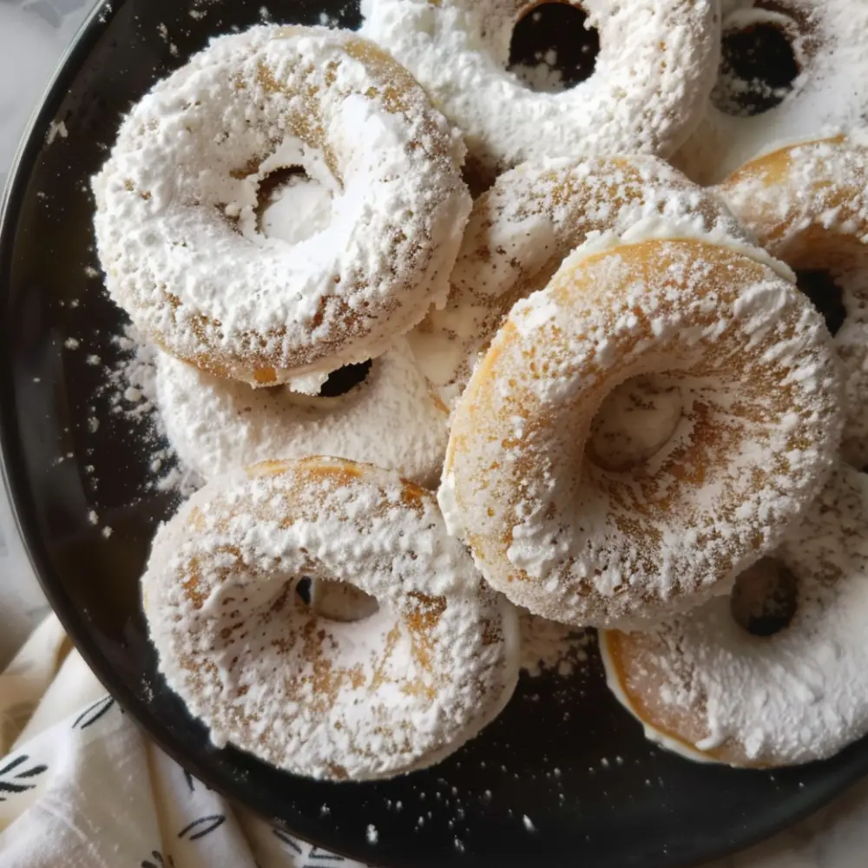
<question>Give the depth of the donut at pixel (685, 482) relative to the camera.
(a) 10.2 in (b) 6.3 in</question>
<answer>a</answer>
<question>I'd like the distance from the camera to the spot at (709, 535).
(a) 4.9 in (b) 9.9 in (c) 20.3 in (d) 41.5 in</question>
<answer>b</answer>
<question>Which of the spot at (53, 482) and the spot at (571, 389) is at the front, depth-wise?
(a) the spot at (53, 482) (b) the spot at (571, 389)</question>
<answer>b</answer>
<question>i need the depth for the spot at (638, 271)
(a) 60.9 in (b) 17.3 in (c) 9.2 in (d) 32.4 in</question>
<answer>c</answer>
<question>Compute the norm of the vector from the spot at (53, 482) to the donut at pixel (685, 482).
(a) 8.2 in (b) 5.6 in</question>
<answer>b</answer>
